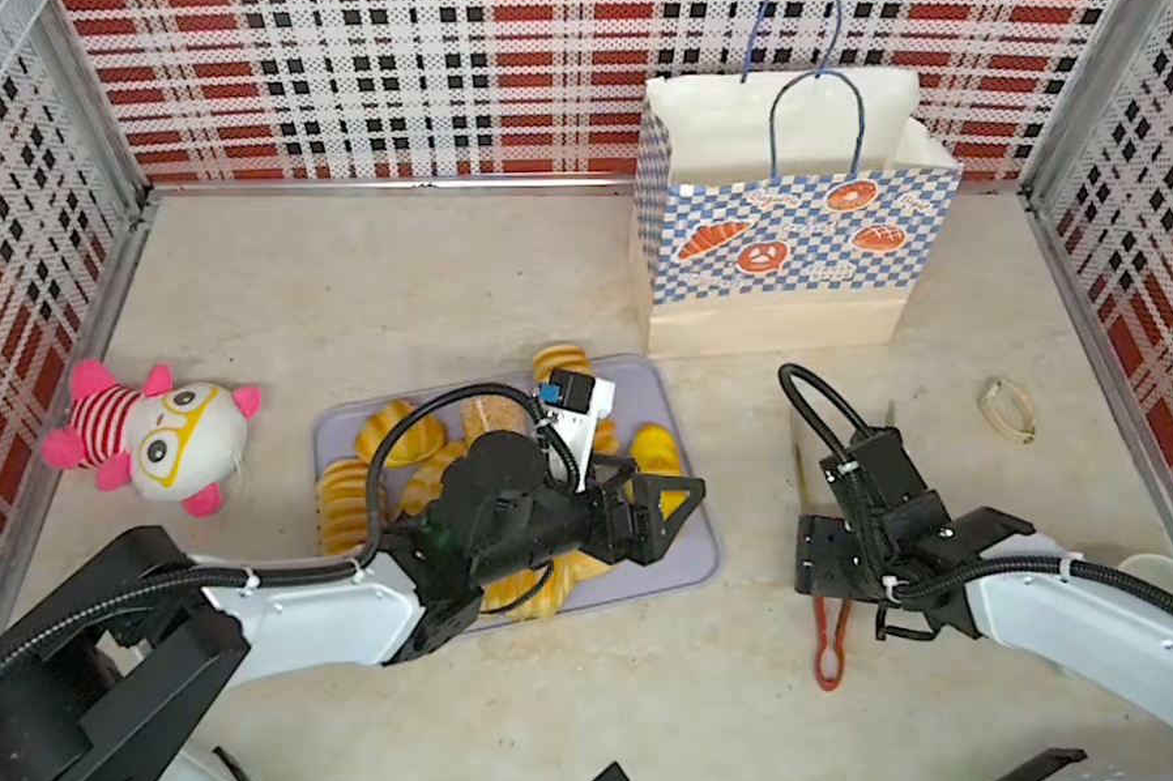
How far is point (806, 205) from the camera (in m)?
0.897
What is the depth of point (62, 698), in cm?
45.4
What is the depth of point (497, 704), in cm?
83.2
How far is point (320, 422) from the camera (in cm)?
100.5
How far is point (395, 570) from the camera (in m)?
0.643
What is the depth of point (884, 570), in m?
0.675
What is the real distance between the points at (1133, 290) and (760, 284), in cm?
45.4
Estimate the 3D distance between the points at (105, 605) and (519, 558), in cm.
31.7
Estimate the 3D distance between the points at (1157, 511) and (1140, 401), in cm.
13.3
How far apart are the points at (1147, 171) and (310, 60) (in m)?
0.961
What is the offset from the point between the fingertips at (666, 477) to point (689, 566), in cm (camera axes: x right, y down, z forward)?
3.2, 10.2, 8.6
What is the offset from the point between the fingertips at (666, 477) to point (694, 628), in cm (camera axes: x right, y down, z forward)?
3.2, 15.0, 5.5
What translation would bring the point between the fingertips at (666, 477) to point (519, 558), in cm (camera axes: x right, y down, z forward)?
-12.3, 3.9, -10.4
